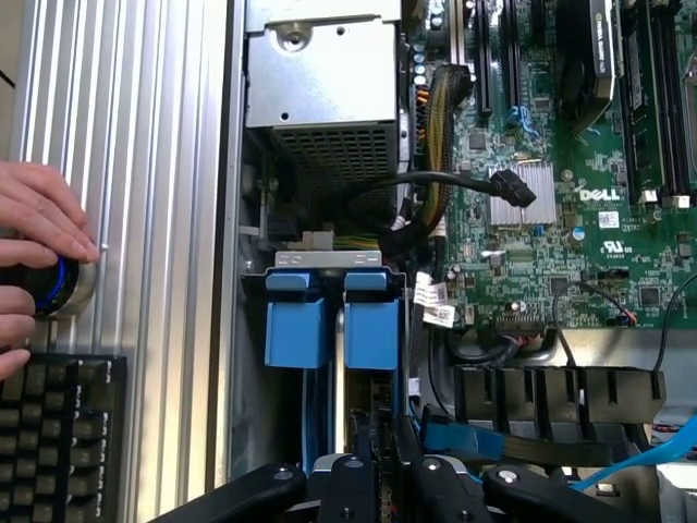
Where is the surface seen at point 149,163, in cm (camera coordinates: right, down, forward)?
(-17.3, -9.0, 37.3)

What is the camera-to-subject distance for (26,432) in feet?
1.025

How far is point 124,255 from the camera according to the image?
1.193 ft

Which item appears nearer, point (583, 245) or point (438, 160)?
point (438, 160)

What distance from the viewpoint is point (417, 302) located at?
246 mm

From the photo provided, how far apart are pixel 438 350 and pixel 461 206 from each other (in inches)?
4.16

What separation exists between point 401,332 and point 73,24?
0.443 meters

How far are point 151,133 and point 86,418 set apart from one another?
0.788 feet

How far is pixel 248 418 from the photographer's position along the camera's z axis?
0.189 m

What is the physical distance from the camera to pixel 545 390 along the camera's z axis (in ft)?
0.721

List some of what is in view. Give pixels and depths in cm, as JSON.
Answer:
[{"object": "black keyboard", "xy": [60, 437], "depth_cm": 31.0}, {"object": "blue-ringed round button", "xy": [60, 287], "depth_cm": 33.4}, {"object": "disk", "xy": [370, 318], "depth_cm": 17.3}]

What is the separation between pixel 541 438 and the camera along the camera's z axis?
215mm

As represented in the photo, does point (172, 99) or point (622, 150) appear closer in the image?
point (622, 150)

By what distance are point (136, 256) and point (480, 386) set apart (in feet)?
0.964

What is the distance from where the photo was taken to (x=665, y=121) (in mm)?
293

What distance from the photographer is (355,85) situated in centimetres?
17.6

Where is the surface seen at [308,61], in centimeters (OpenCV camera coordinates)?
(-1.6, -8.6, 18.0)
